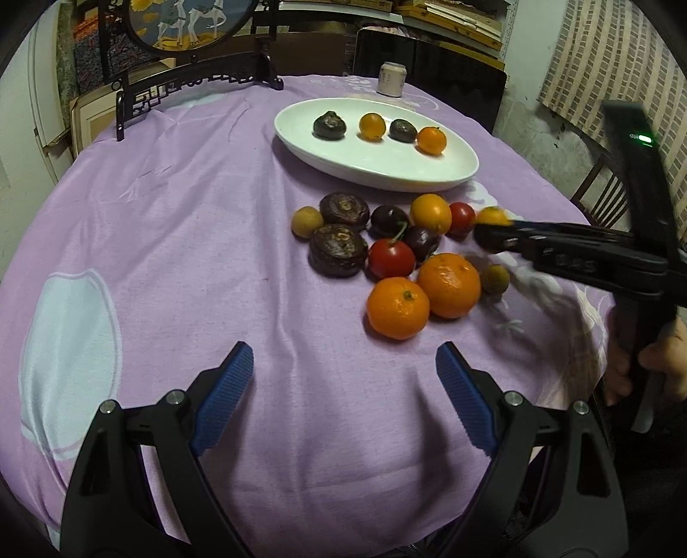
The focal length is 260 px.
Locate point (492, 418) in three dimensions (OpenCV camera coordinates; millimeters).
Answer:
(45, 44, 62)

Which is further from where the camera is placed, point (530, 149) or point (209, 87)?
point (530, 149)

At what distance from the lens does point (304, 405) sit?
11.9 centimetres

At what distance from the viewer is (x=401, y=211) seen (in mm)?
202

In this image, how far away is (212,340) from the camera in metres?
0.135

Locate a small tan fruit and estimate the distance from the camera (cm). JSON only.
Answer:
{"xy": [307, 221], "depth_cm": 18.8}

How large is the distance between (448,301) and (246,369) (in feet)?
0.390

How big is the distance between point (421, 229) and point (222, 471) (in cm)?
19.7

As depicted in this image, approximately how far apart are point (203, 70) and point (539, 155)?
1688mm

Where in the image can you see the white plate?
[387,172]

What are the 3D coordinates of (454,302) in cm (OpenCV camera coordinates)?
(6.8, 1.8, 15.2)

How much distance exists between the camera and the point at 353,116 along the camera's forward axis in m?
0.358

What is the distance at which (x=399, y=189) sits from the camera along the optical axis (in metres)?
0.229

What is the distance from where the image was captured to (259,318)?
0.490 feet

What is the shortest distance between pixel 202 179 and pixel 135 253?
106mm

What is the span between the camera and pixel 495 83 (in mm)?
1079

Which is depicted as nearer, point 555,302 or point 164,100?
point 555,302

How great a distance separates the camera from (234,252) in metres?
0.177

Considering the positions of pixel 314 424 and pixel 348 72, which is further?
pixel 348 72
